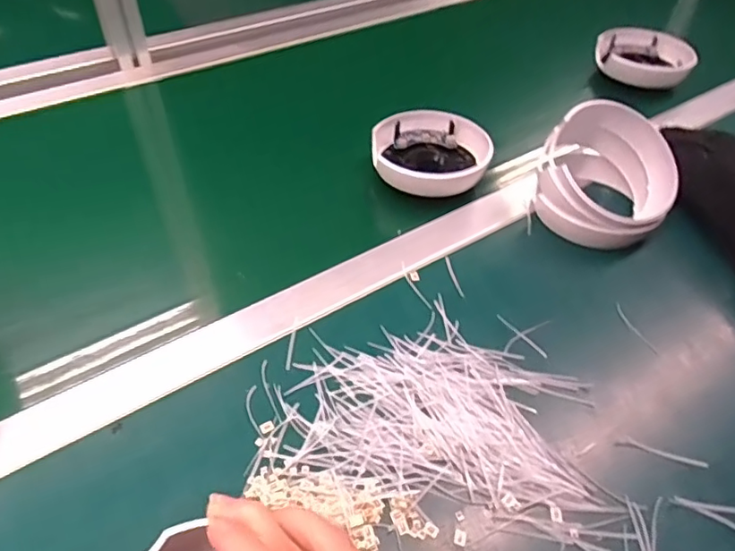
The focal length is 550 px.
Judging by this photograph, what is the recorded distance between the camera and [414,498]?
32.7 cm

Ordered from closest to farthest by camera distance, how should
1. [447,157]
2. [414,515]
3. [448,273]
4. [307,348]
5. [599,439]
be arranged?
[414,515], [599,439], [307,348], [448,273], [447,157]

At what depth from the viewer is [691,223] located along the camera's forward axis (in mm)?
505

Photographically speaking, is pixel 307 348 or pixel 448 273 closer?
pixel 307 348

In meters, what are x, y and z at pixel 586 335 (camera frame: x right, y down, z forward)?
(0.168, 0.046, 0.419)

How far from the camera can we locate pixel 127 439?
34.8cm

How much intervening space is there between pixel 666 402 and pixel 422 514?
194mm

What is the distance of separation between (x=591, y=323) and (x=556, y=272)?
0.059 metres

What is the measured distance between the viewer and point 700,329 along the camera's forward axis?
0.419 meters

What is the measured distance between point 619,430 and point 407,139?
1.109 feet

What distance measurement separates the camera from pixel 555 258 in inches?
18.90

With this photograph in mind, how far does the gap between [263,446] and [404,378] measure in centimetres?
10.4

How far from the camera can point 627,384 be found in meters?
0.391

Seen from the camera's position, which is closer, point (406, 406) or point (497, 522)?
point (497, 522)

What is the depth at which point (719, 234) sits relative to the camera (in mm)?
476

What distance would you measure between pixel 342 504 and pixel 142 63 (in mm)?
630

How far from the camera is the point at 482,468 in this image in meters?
0.342

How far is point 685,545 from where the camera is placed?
12.45 inches

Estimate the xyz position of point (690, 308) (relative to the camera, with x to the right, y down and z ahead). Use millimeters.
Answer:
(251, 25, 426)

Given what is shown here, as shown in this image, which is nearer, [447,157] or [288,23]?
[447,157]

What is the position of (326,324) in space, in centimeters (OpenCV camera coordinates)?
(-3.2, 3.7, 42.1)

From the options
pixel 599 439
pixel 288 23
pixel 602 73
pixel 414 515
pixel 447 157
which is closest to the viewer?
pixel 414 515

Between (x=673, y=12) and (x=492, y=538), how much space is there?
1602 millimetres
